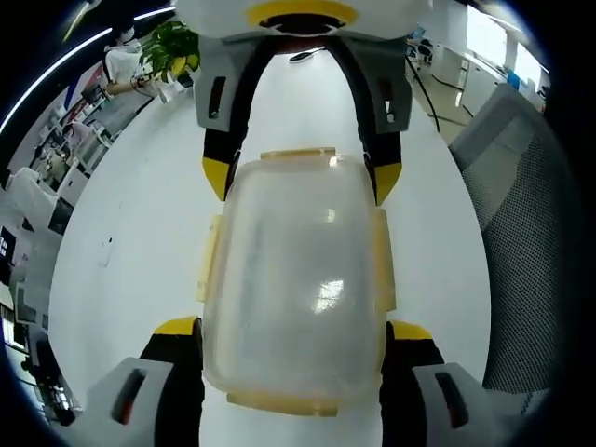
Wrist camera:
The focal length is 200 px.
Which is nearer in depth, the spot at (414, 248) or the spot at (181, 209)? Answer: the spot at (414, 248)
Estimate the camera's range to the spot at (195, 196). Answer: 25.4 centimeters
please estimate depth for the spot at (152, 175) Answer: 31.4 centimeters
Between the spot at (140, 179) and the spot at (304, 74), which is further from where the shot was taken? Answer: the spot at (304, 74)
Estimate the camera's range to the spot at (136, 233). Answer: 25.1 centimeters
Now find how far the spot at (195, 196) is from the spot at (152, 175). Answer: 17.2 centimeters
